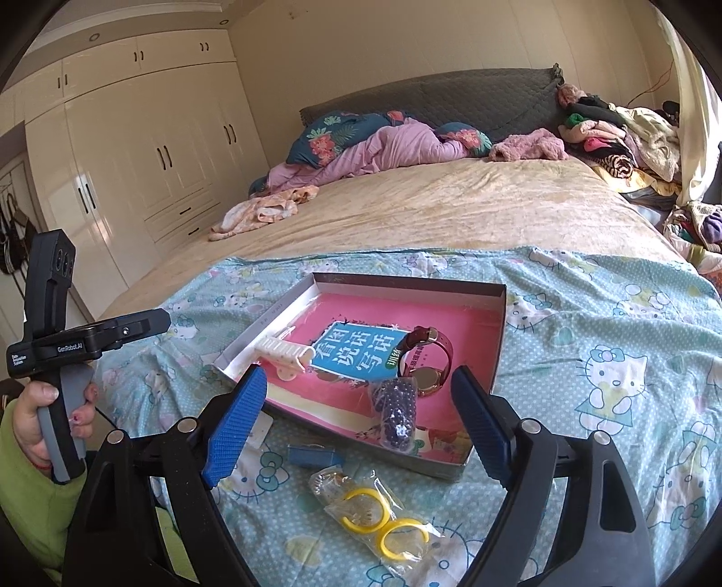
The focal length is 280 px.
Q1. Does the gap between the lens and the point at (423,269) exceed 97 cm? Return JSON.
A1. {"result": false}

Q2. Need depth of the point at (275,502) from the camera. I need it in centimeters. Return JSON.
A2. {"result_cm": 18.9}

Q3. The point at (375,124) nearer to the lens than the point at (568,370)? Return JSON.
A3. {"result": false}

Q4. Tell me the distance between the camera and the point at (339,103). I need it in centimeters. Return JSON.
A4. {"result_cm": 192.0}

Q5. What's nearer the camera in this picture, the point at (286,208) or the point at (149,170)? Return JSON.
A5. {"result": "point at (286,208)"}

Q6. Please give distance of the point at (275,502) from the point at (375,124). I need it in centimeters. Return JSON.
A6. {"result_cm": 174.7}

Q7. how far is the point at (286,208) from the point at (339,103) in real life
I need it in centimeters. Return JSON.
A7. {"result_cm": 150.7}

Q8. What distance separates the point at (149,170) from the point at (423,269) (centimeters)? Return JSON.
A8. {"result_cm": 236.0}

